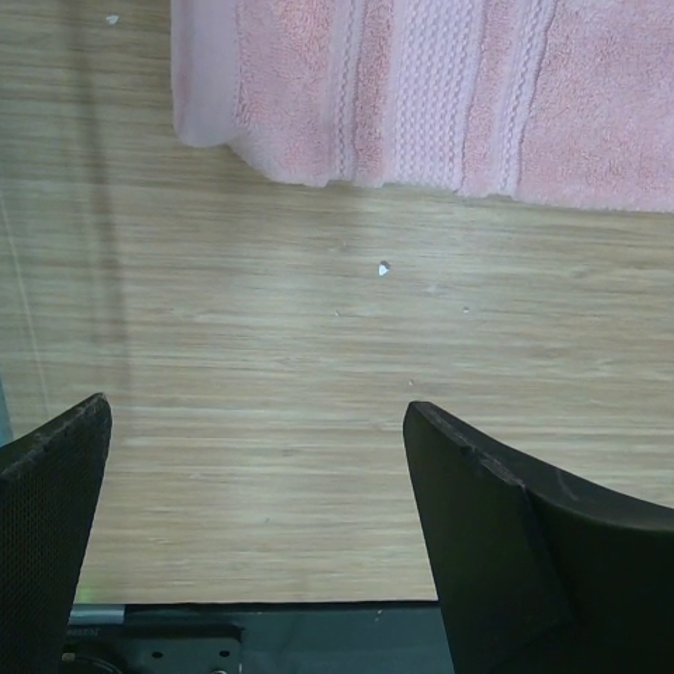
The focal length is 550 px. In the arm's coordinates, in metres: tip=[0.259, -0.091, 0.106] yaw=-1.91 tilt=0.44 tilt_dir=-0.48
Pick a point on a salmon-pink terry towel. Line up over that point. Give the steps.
Salmon-pink terry towel: at (584, 104)
Going straight down, the gripper lands at: (249, 288)
Error right in the image ≈ 0.126 m
Error up in the image ≈ 0.074 m
Image right, in the arm's axes = (cos(yaw), sin(yaw)) = (cos(-1.91), sin(-1.91)) = (-0.333, -0.943)
Image up, in the arm's axes = (-sin(yaw), cos(yaw)) = (0.943, -0.333)
Move = error right × image right + error up × image up = 0.126 × (-0.333, -0.943) + 0.074 × (0.943, -0.333) = (0.028, -0.143) m
New position = tip + move = (0.259, -0.091) + (0.028, -0.143) = (0.287, -0.234) m
Distance to move = √(0.028² + (-0.143)²) = 0.146 m
Lined up before moving (within 0.02 m)? 0.146 ≥ 0.02, so no
